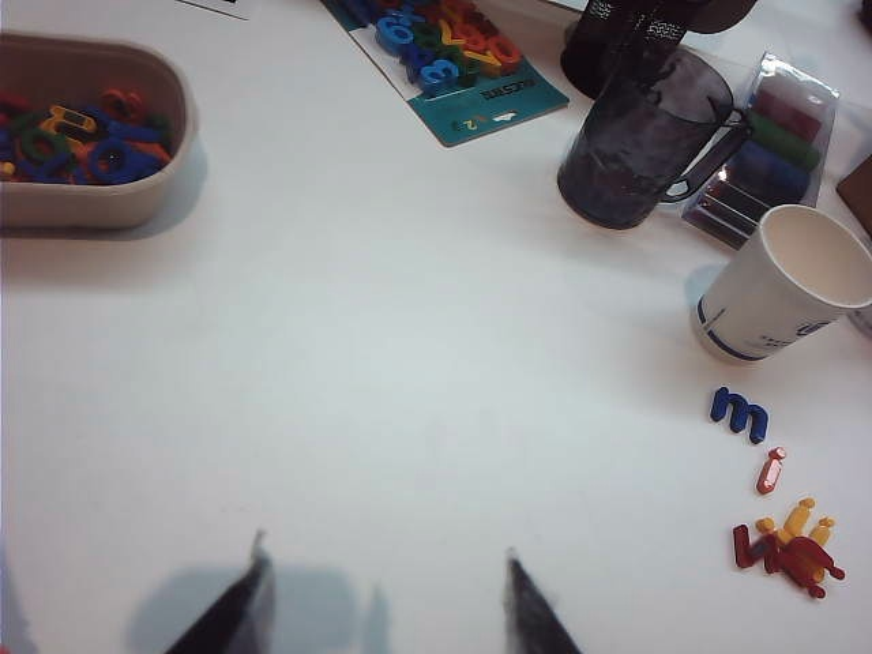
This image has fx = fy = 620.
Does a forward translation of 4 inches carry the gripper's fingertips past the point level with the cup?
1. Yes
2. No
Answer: 2.
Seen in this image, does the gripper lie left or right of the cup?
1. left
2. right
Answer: 1.
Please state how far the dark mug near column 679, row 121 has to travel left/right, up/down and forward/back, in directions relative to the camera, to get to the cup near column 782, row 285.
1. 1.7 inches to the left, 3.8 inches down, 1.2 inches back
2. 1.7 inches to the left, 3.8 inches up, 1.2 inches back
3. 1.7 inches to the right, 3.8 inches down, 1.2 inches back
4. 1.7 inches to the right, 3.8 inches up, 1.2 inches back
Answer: 3.
